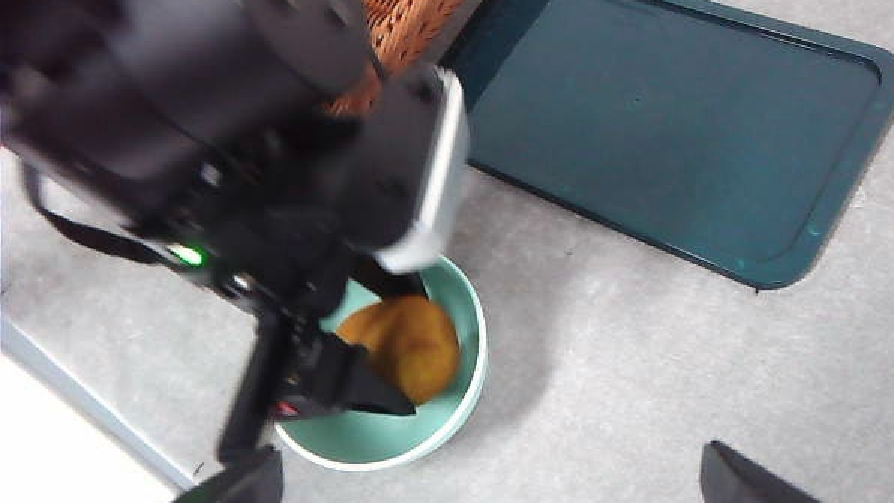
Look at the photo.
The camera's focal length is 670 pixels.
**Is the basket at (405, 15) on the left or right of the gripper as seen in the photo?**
Easy: left.

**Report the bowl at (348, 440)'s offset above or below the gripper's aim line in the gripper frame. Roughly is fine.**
It's 12 centimetres down in the gripper's frame.

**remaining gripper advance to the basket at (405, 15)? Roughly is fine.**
34 centimetres along the approach axis.

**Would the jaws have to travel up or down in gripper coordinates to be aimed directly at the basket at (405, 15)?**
The gripper should go up.

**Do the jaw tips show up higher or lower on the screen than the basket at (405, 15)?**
In the image, the jaw tips appear lower than the basket at (405, 15).

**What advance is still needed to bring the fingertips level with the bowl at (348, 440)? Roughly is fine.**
About 20 centimetres, forward only.

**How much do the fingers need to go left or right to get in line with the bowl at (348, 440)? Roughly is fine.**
Around 8 centimetres to the left.

